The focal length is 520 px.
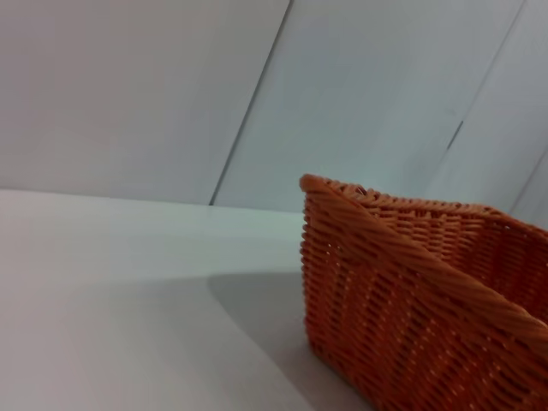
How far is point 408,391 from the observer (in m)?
0.28

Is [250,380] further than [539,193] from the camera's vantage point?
No

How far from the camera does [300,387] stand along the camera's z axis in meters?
0.31

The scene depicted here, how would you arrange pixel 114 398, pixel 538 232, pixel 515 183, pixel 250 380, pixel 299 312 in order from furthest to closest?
pixel 515 183, pixel 538 232, pixel 299 312, pixel 250 380, pixel 114 398

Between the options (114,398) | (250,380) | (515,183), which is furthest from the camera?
(515,183)

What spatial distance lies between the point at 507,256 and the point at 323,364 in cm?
24.8

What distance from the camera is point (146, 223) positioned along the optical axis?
444 millimetres

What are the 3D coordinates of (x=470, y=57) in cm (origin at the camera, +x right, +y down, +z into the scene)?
(25.2, -18.7, 65.7)

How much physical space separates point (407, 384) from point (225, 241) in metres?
0.24

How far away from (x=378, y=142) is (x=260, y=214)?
0.574 feet

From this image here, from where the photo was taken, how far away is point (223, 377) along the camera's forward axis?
11.54 inches

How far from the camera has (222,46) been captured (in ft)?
1.47

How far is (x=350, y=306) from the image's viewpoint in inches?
11.88

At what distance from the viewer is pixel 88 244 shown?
37.3cm

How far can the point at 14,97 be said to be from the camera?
37.0 centimetres

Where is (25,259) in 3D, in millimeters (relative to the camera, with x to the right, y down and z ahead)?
(-150, 32, 326)

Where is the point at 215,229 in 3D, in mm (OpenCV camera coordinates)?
(-50, 21, 490)

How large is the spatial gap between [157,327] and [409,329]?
14.5cm

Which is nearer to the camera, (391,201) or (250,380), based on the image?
(250,380)

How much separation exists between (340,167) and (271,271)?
0.22 metres

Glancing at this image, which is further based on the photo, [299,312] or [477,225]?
[477,225]

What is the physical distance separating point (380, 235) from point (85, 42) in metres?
0.26

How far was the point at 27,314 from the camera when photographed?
0.28 m
